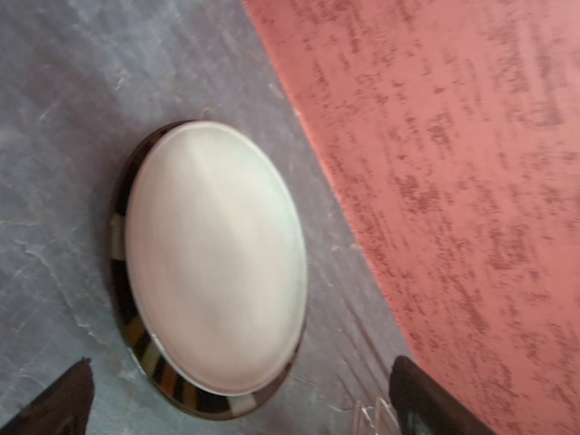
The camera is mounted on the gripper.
Euclidean distance the surface at <180, 171> to the surface at <401, 195> = 40.0 cm
the surface at <193, 346> distance to camera = 21.1 cm
the surface at <19, 169> depth estimate = 15.2 cm
camera depth of the surface at <180, 171> = 22.9 cm
sensor-to-surface at <228, 168> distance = 28.0 cm
the surface at <228, 168> ↔ the surface at <343, 60> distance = 28.0 cm
the surface at <343, 60> or the surface at <401, 195> in front = the surface at <343, 60>
dist the surface at <19, 169> to the surface at <193, 346> = 15.5 cm
